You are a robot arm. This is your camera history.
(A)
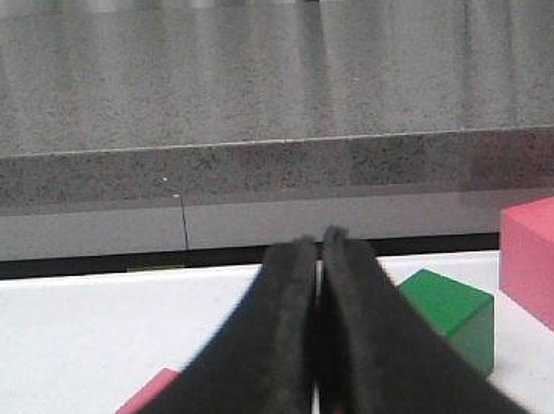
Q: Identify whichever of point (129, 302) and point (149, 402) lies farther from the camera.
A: Point (129, 302).
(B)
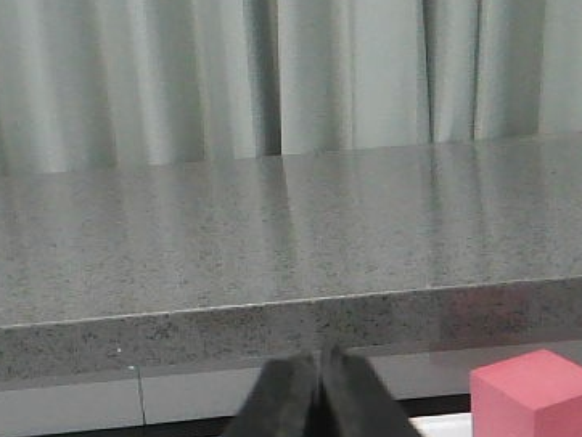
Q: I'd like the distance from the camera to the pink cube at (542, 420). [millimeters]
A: 441 millimeters.
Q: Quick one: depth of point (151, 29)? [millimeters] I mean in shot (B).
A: 1105 millimeters.
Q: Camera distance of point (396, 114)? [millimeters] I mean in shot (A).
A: 565 millimeters.
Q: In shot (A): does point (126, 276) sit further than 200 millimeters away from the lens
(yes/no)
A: Yes.
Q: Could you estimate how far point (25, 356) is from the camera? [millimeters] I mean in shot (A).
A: 490 millimeters.
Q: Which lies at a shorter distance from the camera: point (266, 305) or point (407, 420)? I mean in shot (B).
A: Point (407, 420).
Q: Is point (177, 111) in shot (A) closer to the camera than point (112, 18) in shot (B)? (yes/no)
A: Yes.
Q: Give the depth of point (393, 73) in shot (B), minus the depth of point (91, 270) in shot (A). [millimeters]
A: 535 millimeters.
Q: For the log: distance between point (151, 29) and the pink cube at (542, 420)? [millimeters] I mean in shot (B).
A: 833 millimeters.
